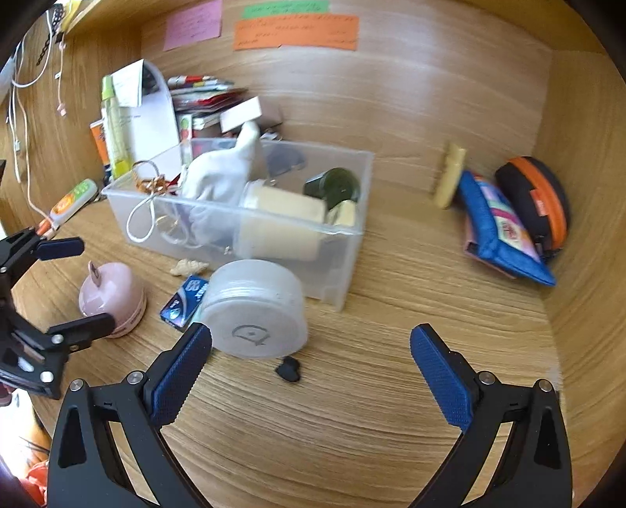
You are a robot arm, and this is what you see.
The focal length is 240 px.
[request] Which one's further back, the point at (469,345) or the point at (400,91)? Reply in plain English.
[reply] the point at (400,91)
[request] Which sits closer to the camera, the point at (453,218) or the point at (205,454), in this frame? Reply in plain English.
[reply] The point at (205,454), it seems.
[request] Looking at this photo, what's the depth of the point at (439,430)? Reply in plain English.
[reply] Its depth is about 11.4 cm.
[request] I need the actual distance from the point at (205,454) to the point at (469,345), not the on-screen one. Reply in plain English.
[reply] Estimated: 21.3 cm.
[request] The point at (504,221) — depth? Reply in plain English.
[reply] Looks like 20.3 cm.
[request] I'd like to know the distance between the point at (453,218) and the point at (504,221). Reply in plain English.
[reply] Somewhere around 11.4 cm.
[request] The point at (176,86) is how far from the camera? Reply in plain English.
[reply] I'd say 30.8 cm.
